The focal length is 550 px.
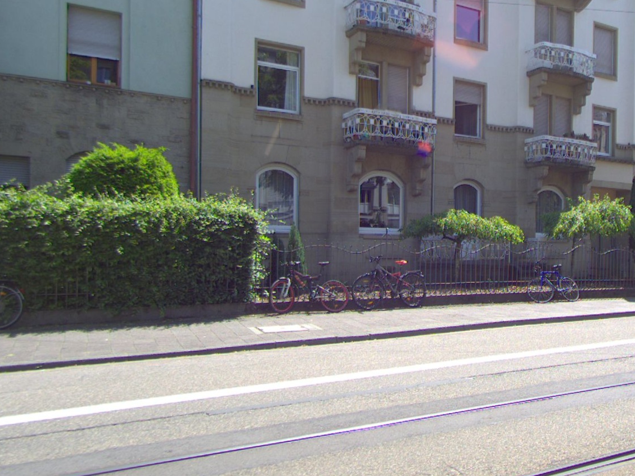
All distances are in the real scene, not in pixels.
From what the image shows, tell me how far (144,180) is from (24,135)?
5588 mm

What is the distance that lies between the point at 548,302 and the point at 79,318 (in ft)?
31.7

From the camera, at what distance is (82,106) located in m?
15.5

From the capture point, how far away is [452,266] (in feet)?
55.7

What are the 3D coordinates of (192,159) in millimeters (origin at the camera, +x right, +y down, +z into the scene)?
(-3512, -2162, 16479)

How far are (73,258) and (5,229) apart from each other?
1.05 metres

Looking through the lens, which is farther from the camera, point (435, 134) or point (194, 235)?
point (435, 134)

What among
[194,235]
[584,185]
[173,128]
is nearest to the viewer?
[194,235]

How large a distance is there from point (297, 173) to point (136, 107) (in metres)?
4.88

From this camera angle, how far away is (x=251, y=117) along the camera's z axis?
56.7 feet

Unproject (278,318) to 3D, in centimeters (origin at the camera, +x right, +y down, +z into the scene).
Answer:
(-65, 136, 990)

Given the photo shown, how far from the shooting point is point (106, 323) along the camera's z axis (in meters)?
9.35

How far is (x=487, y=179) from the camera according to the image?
20.7 m

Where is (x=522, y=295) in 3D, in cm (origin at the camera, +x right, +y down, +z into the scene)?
(517, 140, 1341)

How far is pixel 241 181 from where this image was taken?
17.2 metres

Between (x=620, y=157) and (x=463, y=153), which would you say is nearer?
(x=463, y=153)

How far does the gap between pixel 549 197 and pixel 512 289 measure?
34.8 ft

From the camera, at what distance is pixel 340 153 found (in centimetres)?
1794

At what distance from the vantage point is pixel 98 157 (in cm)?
1119

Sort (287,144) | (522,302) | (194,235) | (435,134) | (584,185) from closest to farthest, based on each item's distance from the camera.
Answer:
(194,235), (522,302), (287,144), (435,134), (584,185)

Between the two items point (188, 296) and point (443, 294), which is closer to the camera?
point (188, 296)

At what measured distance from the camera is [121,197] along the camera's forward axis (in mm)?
10360

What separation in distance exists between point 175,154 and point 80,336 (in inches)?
348
